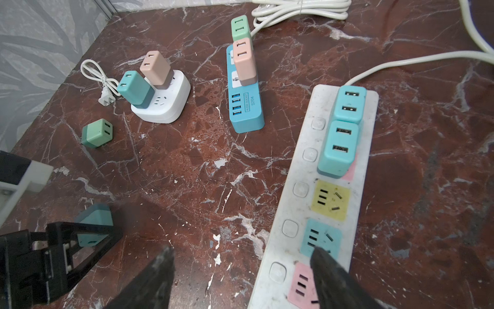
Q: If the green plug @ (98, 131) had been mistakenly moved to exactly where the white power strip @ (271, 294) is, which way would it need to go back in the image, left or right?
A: left
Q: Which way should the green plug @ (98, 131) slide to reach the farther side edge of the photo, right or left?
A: right
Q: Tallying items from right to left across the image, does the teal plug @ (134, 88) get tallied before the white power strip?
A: no
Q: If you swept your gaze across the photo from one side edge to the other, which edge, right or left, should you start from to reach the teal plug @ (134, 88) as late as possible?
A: right
